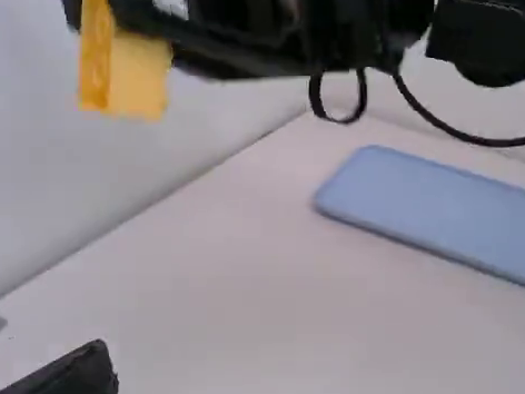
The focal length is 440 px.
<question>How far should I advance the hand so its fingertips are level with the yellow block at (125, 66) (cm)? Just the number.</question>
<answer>8.6</answer>
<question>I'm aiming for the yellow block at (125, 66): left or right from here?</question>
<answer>left</answer>
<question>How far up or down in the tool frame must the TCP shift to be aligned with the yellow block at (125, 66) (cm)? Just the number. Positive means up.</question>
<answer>5.0</answer>
